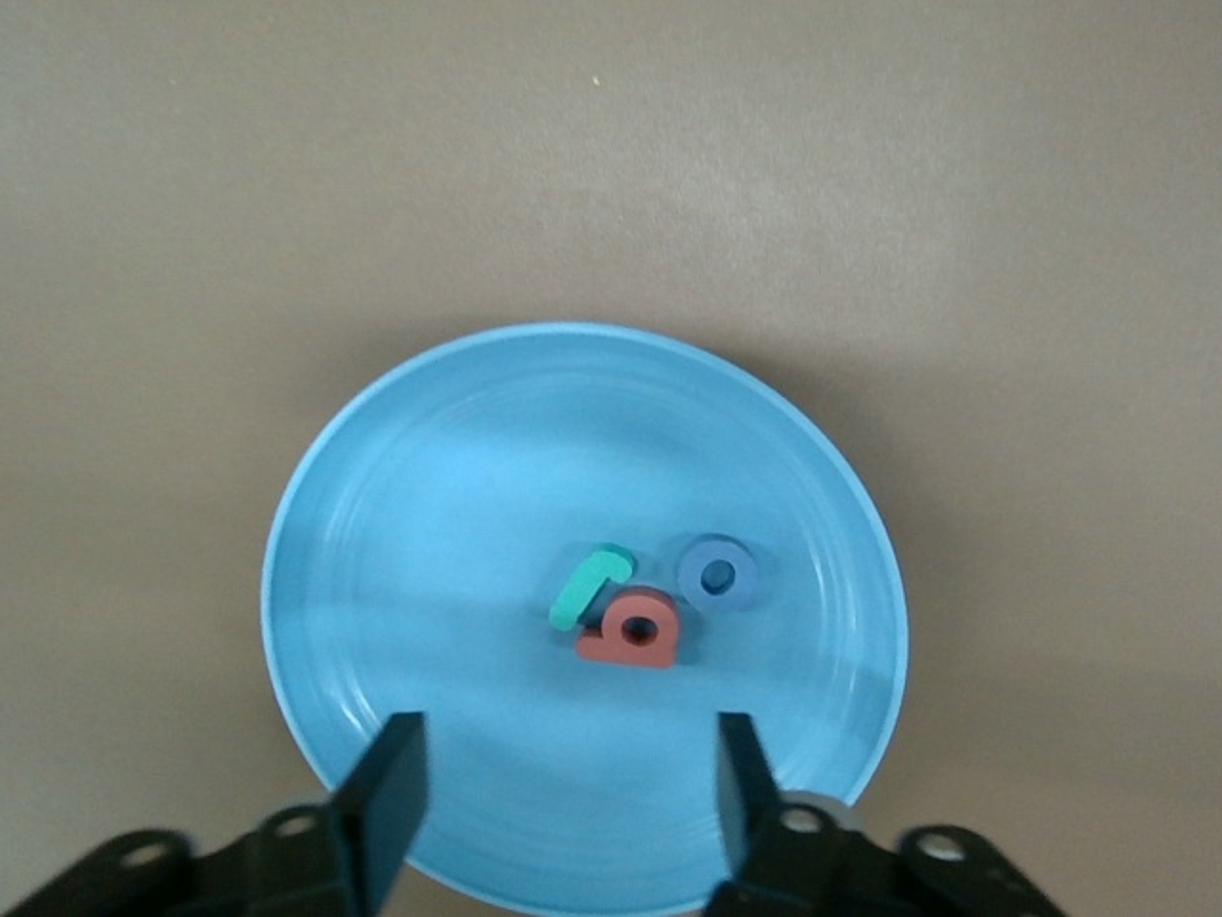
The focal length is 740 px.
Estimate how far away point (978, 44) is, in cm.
20.2
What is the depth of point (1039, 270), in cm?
21.3
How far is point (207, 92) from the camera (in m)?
0.22
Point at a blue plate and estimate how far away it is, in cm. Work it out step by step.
Position in the image: (422, 554)
Edges: (325, 782), (835, 448)
Apparent size = √((835 − 325)² + (782 − 448)²) = 610 px
Real size ≈ 19.4 cm
Depth = focal length × real size / apparent size = 740 × 19.4 / 610 = 23.5 cm
